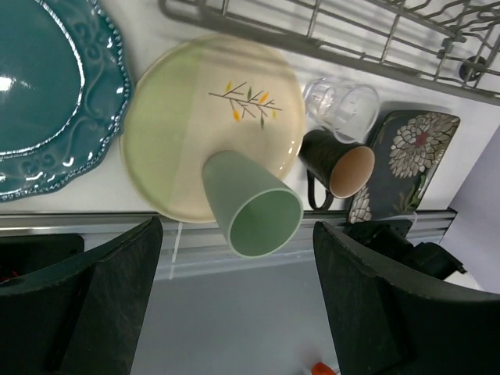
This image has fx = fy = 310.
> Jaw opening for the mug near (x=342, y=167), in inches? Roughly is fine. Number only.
3
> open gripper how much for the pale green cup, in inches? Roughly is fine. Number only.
3
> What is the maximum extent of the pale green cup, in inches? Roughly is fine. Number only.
5
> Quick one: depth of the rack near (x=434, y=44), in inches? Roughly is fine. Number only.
17
